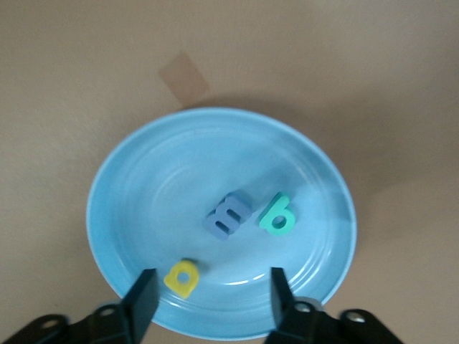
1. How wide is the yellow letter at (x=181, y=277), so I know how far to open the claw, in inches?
Maybe 1.0 inches.
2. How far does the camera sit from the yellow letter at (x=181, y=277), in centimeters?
Its depth is about 24.3 centimeters.
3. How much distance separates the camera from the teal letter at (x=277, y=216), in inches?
8.5 inches or so.
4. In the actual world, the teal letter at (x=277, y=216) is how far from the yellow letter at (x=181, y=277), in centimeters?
About 10.2 centimeters.
